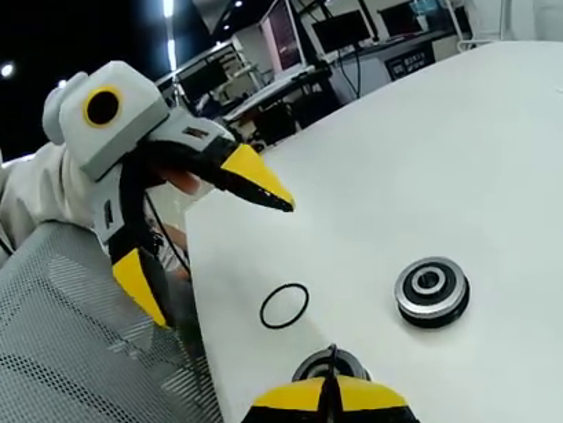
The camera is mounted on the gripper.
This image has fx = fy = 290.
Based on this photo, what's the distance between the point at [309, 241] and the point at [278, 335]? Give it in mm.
101 mm
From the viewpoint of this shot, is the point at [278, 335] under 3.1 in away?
no
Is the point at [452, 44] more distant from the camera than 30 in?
yes
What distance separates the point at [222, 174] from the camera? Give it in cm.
16.8 cm
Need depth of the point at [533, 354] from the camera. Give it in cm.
8.8 cm
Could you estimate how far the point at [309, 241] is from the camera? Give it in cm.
27.0 cm
